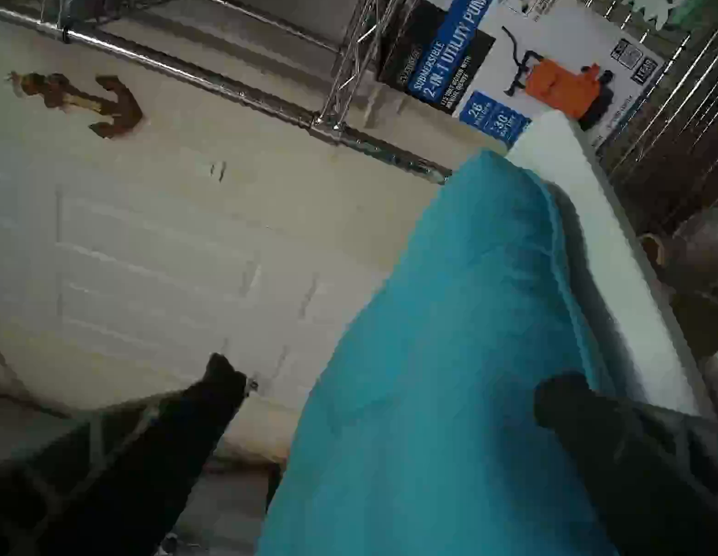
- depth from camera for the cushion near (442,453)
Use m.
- Around 0.193m
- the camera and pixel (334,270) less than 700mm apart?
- Nope
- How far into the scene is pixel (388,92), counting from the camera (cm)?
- Around 100.9cm
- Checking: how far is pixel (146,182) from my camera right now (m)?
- Around 1.187m
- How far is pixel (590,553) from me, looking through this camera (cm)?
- Around 13.9cm
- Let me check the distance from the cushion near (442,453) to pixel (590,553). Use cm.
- Around 7.1cm
